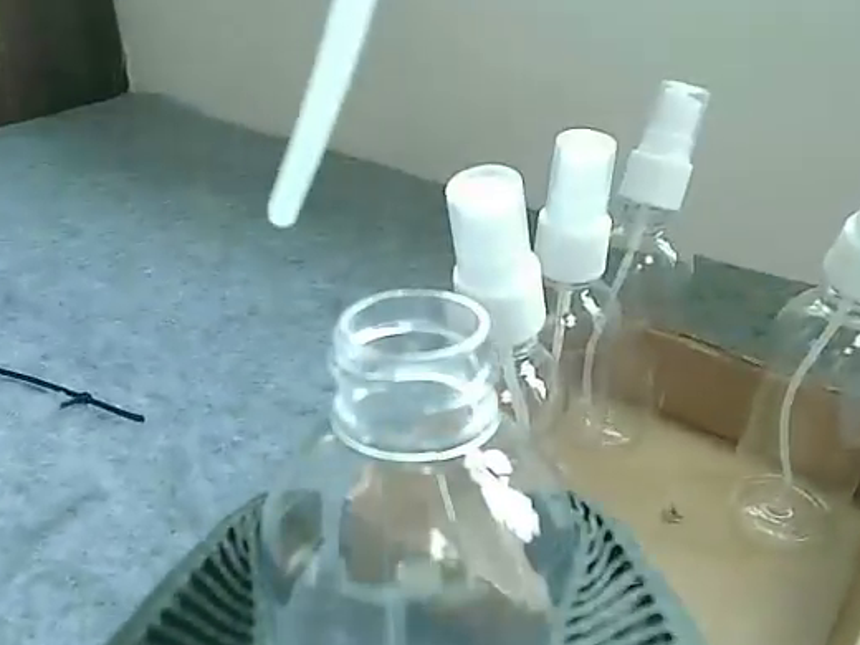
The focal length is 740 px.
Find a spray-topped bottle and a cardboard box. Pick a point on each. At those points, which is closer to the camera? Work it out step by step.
Spray-topped bottle: at (650, 273), depth ≈ 27.3 cm
Cardboard box: at (793, 621), depth ≈ 24.8 cm
Depths: 24.8 < 27.3
Answer: cardboard box
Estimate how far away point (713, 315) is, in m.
0.410
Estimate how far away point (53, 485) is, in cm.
29.1
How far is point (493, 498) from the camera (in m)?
0.097
